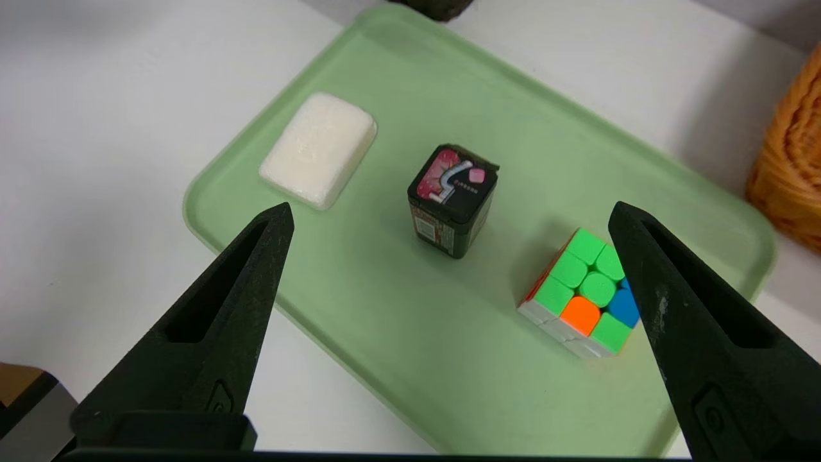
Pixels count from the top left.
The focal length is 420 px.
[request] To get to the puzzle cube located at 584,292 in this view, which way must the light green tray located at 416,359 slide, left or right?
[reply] right
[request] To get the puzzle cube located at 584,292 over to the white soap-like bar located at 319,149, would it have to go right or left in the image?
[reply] left
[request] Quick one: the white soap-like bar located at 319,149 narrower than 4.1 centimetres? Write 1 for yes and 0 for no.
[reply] 0
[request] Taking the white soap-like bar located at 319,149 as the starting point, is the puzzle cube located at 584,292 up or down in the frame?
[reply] down
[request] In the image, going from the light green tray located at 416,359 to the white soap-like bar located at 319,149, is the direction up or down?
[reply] up
